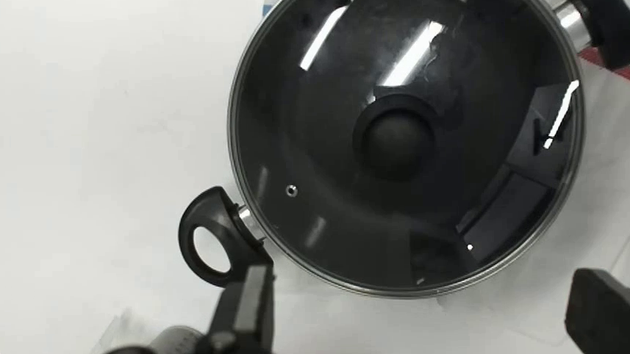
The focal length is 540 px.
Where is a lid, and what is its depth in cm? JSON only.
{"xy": [406, 120], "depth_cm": 33.3}
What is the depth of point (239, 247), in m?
0.433
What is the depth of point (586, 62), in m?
0.456
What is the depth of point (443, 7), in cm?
40.9
